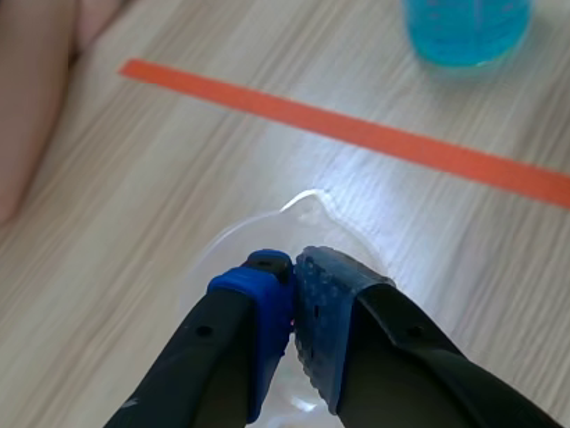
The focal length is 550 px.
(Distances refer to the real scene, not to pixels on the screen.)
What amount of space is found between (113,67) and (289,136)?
0.207m

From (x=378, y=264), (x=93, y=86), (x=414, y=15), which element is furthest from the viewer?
(x=93, y=86)

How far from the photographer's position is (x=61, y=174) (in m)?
0.444

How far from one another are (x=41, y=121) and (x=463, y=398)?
0.454 meters

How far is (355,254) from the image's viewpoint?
12.72 inches

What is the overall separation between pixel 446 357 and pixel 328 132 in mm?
309

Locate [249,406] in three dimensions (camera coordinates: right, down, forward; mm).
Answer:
(-7, 35, 98)

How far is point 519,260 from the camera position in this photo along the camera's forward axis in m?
0.292

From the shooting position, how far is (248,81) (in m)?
0.427

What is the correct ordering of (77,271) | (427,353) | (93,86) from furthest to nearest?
(93,86) > (77,271) > (427,353)

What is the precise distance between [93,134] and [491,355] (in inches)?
13.74

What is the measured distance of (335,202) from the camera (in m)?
0.346

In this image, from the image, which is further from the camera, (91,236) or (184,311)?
(91,236)

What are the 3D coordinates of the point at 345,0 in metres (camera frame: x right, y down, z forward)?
(0.046, -0.165, 0.438)

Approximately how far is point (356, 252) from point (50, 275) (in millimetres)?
226

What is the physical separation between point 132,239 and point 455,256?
0.216 m

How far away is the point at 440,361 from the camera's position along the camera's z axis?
7.4 centimetres

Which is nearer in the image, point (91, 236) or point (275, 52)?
point (91, 236)

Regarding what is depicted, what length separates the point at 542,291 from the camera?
280 mm

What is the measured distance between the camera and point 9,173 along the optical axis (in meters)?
0.418

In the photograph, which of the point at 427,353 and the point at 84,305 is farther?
the point at 84,305

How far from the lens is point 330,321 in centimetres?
9.5

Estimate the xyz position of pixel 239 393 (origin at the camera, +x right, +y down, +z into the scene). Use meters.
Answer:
(-0.007, 0.030, 0.089)
